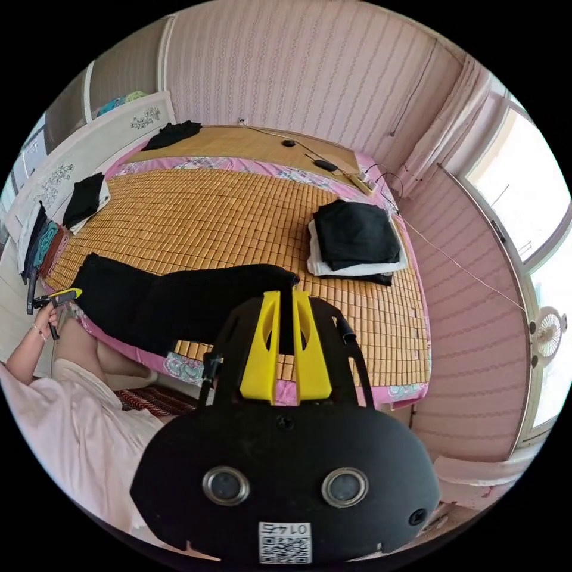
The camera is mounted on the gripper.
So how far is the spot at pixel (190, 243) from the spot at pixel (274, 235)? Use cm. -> 24.9cm
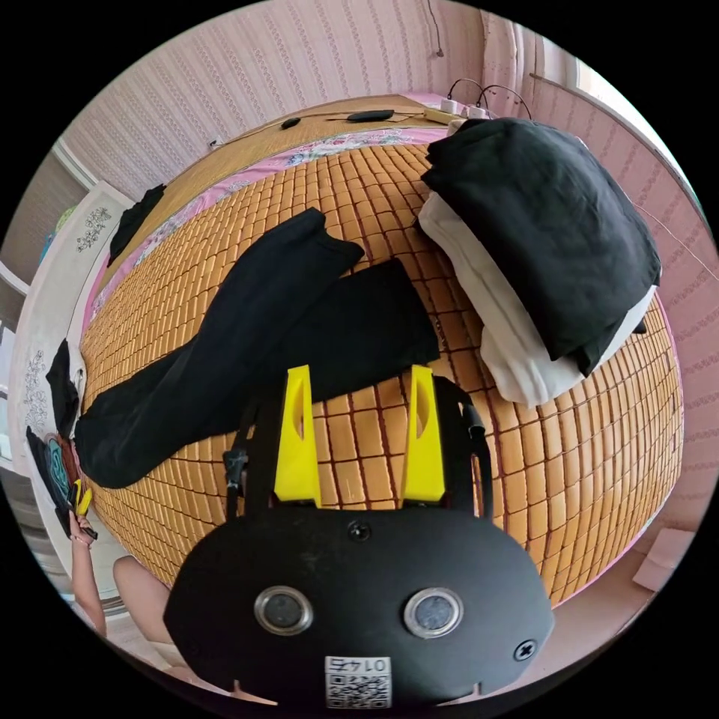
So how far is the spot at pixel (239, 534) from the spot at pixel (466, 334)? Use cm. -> 18.2cm
